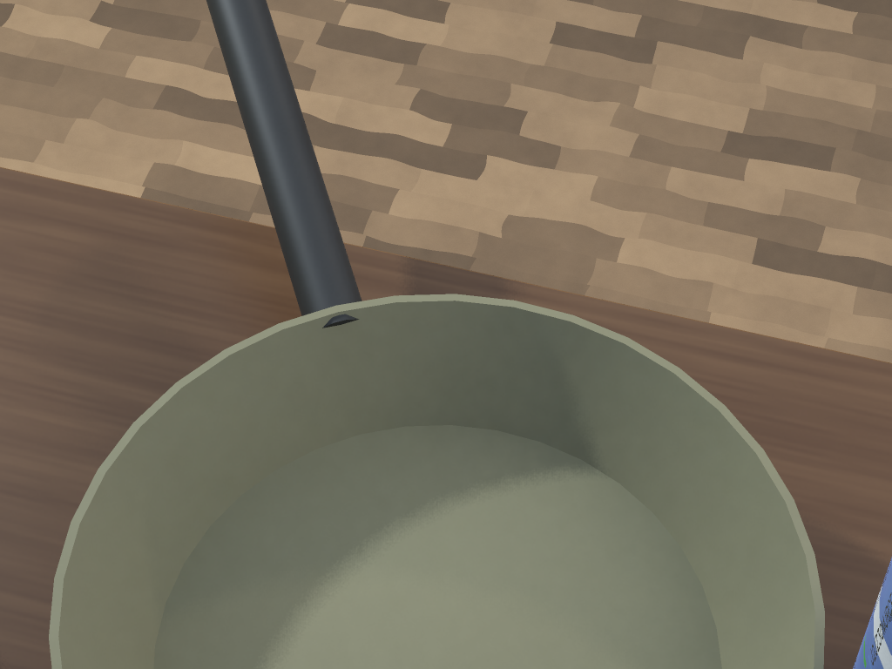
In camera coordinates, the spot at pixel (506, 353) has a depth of 69.4 centimeters.
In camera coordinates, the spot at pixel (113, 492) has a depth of 64.7 centimeters.
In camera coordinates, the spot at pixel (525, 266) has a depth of 171.7 centimeters.
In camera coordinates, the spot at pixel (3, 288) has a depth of 74.9 centimeters.
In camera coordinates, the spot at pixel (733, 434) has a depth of 65.7 centimeters.
